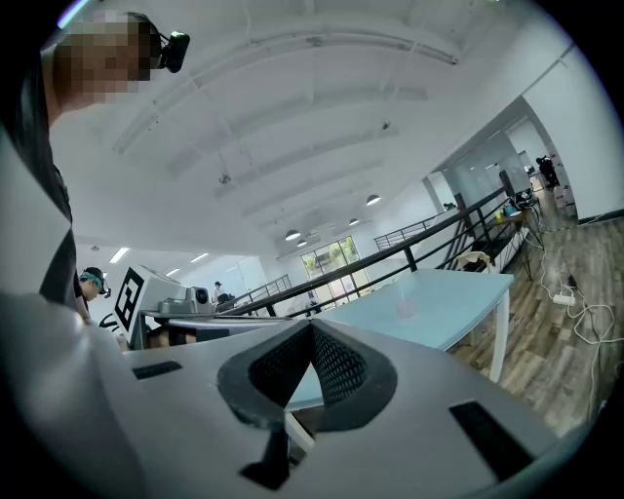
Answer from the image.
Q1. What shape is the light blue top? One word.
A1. Rectangular

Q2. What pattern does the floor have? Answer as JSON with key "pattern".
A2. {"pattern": "wood grain planks"}

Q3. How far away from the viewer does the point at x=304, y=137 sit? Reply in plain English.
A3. Its depth is about 2.80m.

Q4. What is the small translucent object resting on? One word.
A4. Table

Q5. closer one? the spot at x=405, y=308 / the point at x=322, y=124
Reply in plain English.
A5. The spot at x=405, y=308.

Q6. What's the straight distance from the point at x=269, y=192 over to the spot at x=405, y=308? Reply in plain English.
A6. 4.39m or so.

